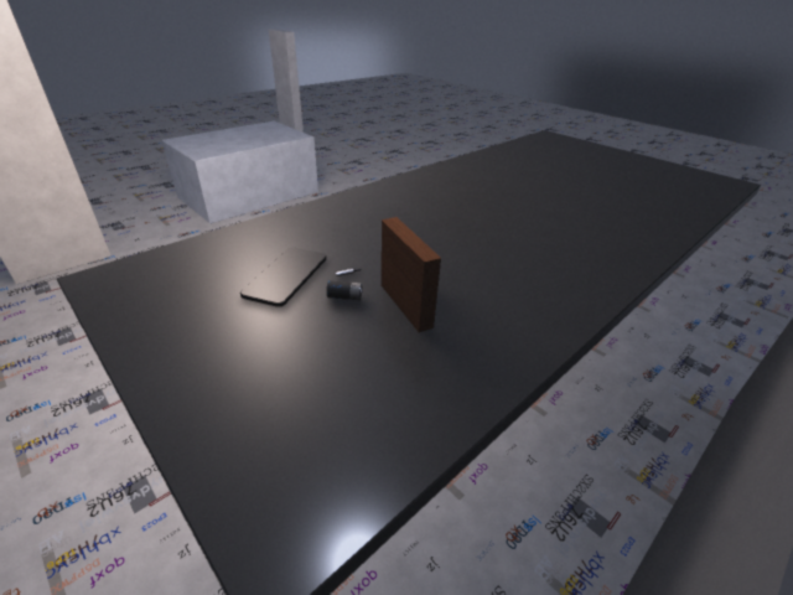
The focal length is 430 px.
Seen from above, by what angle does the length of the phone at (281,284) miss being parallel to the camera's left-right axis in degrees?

72

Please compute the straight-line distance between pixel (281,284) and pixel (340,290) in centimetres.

10

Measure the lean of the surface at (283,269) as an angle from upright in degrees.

90

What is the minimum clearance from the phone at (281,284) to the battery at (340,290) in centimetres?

5

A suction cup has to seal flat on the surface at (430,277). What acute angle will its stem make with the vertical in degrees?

90

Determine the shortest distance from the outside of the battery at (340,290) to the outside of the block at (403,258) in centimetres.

4

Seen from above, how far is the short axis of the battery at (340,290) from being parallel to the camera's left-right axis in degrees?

86

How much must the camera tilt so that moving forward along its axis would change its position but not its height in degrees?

36

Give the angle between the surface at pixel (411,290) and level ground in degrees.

90

